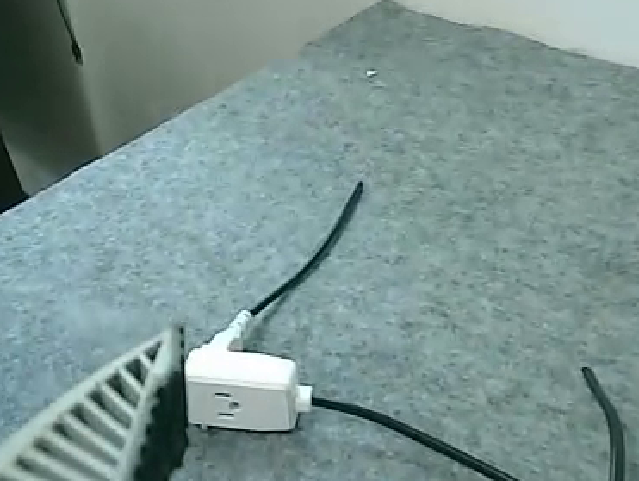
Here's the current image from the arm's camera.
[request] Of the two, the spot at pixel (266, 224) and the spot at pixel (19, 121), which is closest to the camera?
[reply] The spot at pixel (266, 224)
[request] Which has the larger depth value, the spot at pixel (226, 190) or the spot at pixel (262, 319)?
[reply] The spot at pixel (226, 190)
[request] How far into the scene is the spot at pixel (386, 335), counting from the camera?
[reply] 377 mm
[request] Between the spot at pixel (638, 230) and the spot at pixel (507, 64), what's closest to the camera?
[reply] The spot at pixel (638, 230)
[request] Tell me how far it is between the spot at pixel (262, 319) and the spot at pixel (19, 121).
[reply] 1259 mm
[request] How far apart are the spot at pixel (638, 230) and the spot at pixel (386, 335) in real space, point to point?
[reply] 145 mm
